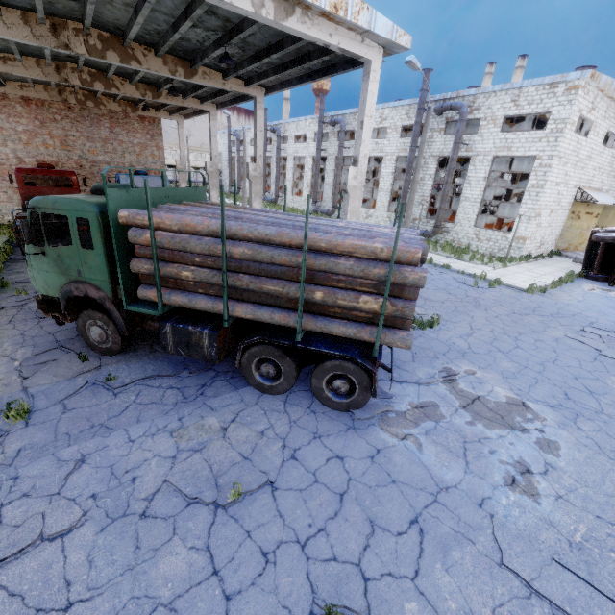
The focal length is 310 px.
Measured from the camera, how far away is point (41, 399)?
616cm

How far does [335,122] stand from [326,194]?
25.7 ft

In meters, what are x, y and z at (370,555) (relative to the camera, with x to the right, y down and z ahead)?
(0.83, 3.26, 4.03)

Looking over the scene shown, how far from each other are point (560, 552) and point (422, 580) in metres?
2.12

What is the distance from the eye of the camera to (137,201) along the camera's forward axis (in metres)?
6.36

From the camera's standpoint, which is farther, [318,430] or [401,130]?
[401,130]

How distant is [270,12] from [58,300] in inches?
318

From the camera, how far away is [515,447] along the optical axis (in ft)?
19.5

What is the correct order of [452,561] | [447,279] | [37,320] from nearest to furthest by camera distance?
[452,561] < [37,320] < [447,279]

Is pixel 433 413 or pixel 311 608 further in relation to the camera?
pixel 433 413

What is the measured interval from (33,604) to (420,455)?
5.55 meters

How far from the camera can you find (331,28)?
759 cm

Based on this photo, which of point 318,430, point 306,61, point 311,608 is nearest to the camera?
point 311,608

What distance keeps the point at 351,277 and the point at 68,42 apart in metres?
12.4

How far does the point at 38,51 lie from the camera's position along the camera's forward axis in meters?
12.8

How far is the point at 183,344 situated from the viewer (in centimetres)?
659

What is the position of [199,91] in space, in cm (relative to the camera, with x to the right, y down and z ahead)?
(-528, -1055, 1503)

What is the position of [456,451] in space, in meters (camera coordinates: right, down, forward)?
(2.80, 2.69, 5.75)

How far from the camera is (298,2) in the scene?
6793mm

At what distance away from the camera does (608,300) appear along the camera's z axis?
15273 mm

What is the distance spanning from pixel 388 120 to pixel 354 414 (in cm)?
3121

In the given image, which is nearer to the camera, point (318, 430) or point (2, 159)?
point (318, 430)

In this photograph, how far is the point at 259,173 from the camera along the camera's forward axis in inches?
591
